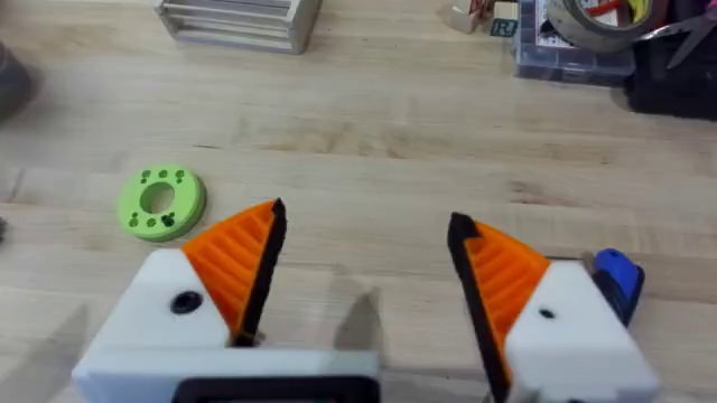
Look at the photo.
**From the camera's point of view, which is nearer: the point at x=36, y=114 or the blue screwdriver at x=618, y=279? Reply in plain English.**
The blue screwdriver at x=618, y=279 sits closer.

**The lime-green disc at x=163, y=204 is how far from the camera? Reply in plain English.**
18.0 inches from the camera.

**Which has more distance from the camera: the point at x=478, y=218 or the point at x=340, y=94? Reply in plain English.**
the point at x=340, y=94

**Can you tell me whether the point at x=592, y=153 or the point at x=455, y=362 is closer to the camera? Reply in plain English.**
The point at x=455, y=362, I think.

**how far between the lime-green disc at x=163, y=204 and the point at x=455, y=362
Reply in plain English.**
Around 13.7 inches, point to point.

